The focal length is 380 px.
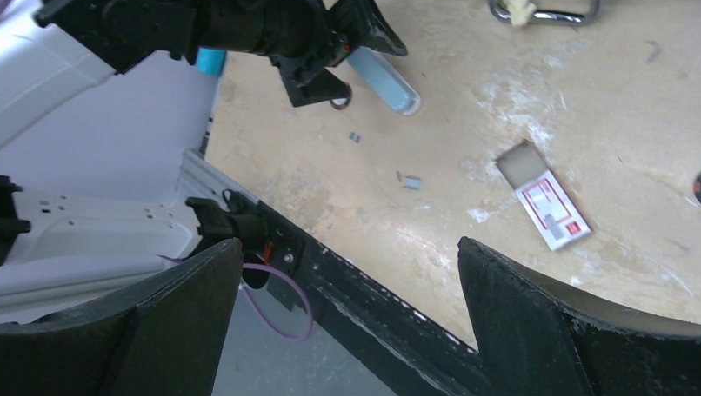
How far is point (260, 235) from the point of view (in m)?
0.605

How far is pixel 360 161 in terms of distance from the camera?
51.5cm

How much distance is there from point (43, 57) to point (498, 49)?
0.396m

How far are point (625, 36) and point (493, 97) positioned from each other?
0.121 m

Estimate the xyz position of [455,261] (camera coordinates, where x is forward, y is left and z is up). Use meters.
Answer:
(0.433, -0.120, -0.073)

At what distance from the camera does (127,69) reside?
0.896ft

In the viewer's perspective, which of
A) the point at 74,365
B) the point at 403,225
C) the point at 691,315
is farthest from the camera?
the point at 403,225

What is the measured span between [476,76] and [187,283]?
0.396 m

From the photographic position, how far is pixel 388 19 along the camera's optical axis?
48.5cm

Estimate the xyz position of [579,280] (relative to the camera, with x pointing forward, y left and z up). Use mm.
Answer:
(356, -218, -79)

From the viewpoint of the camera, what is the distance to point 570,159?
1.179 ft

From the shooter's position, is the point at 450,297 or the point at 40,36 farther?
the point at 450,297

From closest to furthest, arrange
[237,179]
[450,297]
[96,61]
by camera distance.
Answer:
1. [96,61]
2. [450,297]
3. [237,179]

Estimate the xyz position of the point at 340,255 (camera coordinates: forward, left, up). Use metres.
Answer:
(0.540, 0.014, -0.083)

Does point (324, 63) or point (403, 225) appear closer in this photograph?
point (324, 63)

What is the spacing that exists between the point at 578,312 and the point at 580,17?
363 mm

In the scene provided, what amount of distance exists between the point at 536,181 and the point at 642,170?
0.277ft

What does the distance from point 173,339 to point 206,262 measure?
0.028m

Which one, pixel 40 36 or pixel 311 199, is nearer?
pixel 40 36

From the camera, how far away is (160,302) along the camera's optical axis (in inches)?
3.40

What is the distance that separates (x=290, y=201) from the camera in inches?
23.75

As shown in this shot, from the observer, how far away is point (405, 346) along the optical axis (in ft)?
1.545

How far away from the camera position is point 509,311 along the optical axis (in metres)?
0.101
